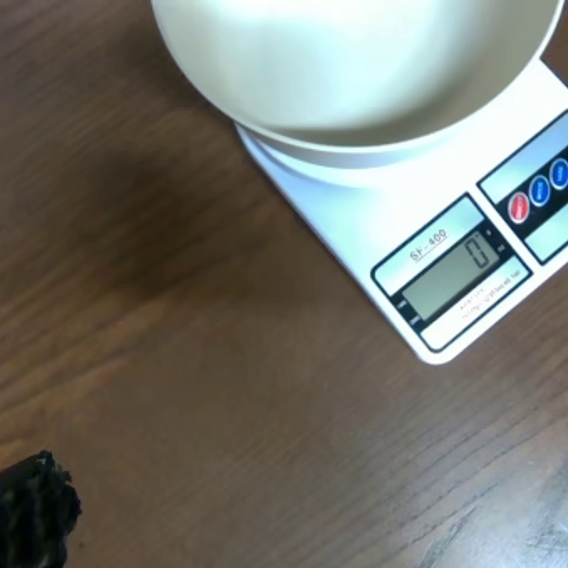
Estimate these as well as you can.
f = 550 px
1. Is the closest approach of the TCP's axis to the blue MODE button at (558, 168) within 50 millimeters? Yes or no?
no
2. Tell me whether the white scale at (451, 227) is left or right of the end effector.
right
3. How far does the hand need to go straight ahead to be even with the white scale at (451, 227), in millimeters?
204
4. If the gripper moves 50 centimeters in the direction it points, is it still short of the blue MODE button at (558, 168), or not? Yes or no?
no
